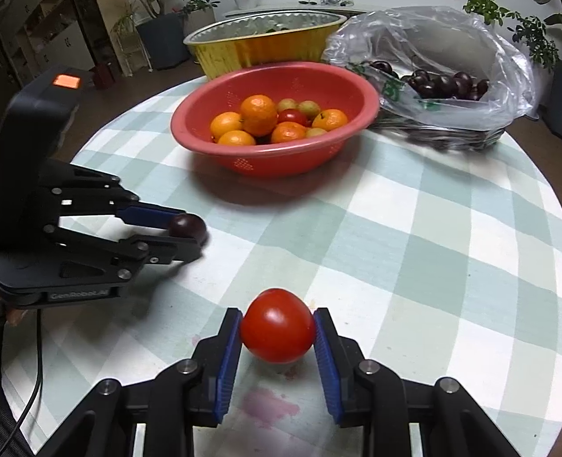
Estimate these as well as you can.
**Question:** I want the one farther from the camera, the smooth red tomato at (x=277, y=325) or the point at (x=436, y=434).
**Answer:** The smooth red tomato at (x=277, y=325)

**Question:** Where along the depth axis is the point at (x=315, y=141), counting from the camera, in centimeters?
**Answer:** 17.9cm

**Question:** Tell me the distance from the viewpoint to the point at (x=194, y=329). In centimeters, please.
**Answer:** 16.7cm

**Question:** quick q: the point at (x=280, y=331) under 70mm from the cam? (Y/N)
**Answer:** N

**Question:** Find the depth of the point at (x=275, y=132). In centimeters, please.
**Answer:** 24.0cm

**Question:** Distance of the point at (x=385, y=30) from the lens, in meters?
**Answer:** 0.274m

